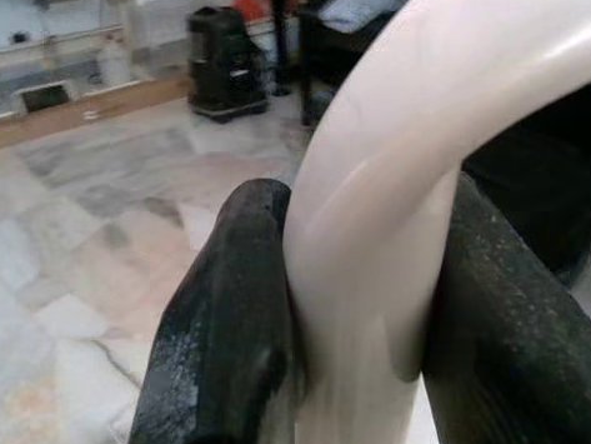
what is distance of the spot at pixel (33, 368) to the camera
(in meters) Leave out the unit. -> 1.045
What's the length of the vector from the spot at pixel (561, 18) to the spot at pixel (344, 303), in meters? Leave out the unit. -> 0.051
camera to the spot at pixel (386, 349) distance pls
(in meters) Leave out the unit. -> 0.070
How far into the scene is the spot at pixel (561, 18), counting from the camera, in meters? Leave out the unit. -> 0.072
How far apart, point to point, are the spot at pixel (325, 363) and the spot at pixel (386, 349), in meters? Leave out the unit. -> 0.009
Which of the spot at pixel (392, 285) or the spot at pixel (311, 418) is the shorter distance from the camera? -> spot at pixel (392, 285)
